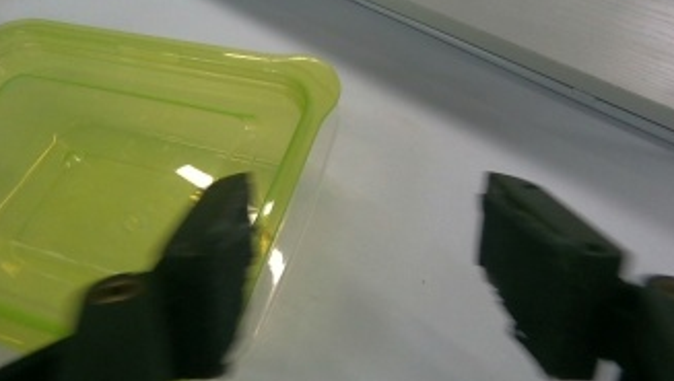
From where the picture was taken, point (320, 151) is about 196 mm away.
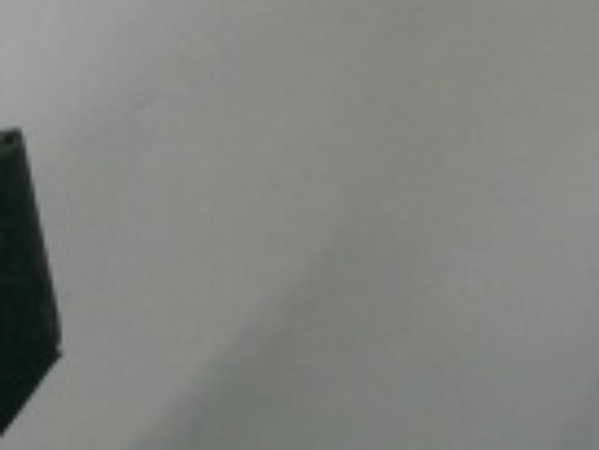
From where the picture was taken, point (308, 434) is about 122 mm away.
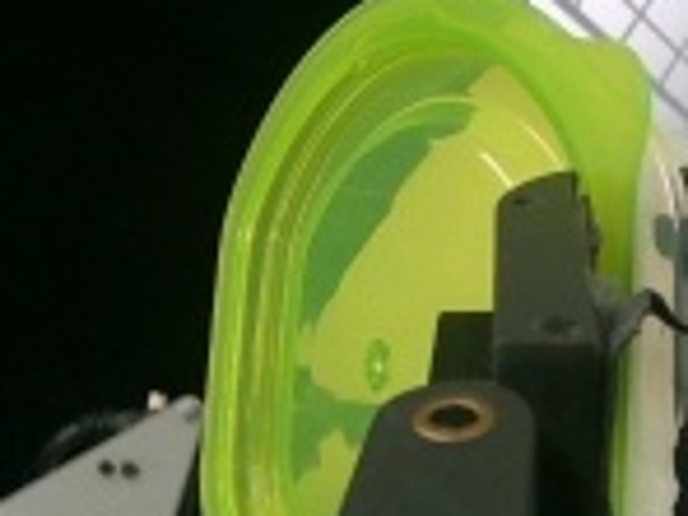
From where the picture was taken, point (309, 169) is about 207 mm away.
